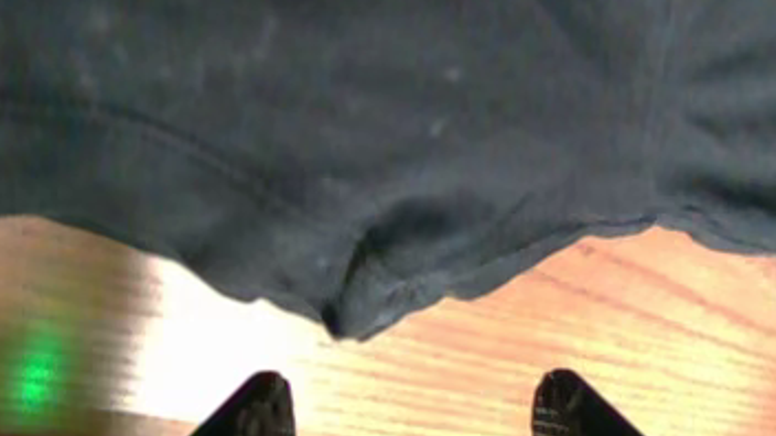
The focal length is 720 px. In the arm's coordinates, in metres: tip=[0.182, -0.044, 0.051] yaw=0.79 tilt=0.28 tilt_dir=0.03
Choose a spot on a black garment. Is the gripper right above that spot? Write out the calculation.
Black garment: pixel (413, 18)
Where the gripper would land: (346, 127)
Offset right in the image ≈ 0.014 m
Offset up in the image ≈ 0.023 m
Image right, in the arm's axes = (cos(yaw), sin(yaw)) = (cos(0.79), sin(0.79)) = (0.704, 0.710)
Image up, in the arm's axes = (-sin(yaw), cos(yaw)) = (-0.710, 0.704)
Move = offset right * image right + offset up * image up = 0.014 * (0.704, 0.710) + 0.023 * (-0.710, 0.704) = (-0.006, 0.026) m
New position = tip + move = (0.182, -0.044) + (-0.006, 0.026) = (0.176, -0.018) m
Length of the move = sqrt((-0.006)^2 + 0.026^2) = 0.027 m
Lined up (within 0.02 m)? 0.027 >= 0.02, so no
